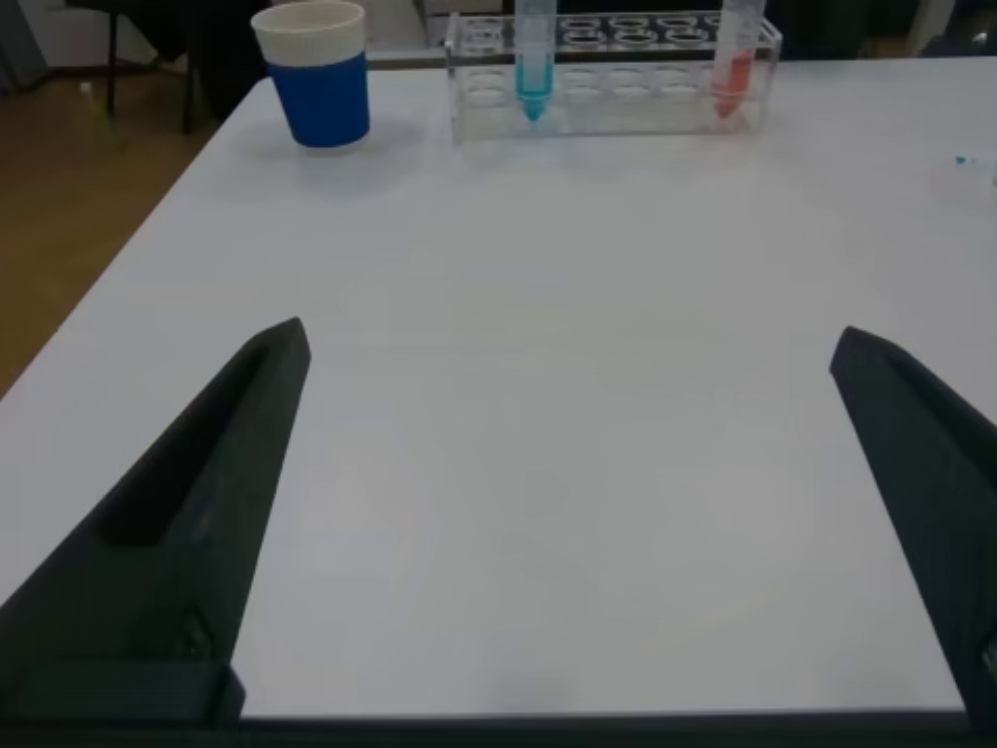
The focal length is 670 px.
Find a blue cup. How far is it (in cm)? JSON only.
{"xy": [331, 100], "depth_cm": 46.8}
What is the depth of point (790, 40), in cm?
64.2
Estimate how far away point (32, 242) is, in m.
1.795
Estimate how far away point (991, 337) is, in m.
0.335
